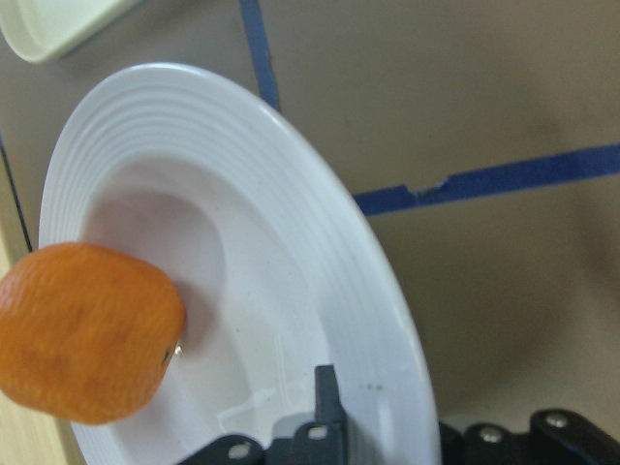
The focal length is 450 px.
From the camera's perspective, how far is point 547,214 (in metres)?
0.15

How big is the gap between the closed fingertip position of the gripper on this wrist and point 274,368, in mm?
29

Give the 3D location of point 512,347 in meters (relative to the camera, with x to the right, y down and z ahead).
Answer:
(0.073, 0.044, 0.165)

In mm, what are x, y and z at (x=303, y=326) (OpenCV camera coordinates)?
(-4, 34, 154)

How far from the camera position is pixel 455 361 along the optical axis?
177 mm

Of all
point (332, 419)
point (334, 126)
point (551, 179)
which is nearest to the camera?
point (332, 419)

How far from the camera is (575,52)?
141 millimetres

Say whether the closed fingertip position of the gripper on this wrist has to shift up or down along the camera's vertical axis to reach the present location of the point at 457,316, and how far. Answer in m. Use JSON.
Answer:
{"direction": "up", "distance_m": 0.026}

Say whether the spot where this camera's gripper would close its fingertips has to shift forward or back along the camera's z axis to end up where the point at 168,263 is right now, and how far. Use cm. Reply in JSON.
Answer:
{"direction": "forward", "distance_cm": 2.5}

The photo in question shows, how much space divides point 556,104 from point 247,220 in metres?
0.11

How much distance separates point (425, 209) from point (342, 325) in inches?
3.09

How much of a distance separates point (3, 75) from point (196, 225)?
0.792ft

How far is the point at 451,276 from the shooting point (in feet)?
0.56

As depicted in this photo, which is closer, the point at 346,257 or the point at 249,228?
the point at 346,257

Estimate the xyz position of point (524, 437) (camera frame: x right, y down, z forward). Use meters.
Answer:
(0.050, 0.049, 0.106)

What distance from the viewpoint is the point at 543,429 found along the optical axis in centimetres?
10.2

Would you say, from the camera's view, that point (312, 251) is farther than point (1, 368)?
No

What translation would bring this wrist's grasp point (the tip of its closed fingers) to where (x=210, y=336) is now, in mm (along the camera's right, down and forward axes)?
(-55, -15, 27)

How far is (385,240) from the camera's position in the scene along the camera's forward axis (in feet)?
0.60

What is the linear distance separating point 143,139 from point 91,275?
67mm

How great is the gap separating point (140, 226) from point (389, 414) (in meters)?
0.12

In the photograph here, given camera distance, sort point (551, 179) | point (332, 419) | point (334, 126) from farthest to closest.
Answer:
point (334, 126)
point (551, 179)
point (332, 419)

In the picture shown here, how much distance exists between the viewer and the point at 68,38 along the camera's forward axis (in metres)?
0.25

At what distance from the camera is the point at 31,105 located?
294 millimetres

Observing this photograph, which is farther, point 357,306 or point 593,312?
point 593,312

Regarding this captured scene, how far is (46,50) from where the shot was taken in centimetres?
26.3

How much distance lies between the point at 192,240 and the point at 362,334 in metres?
0.09
